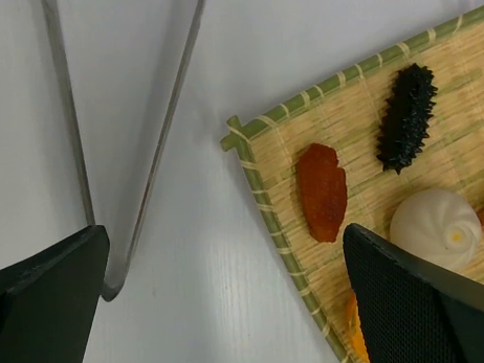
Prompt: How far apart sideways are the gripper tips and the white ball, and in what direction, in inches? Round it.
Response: 5 right

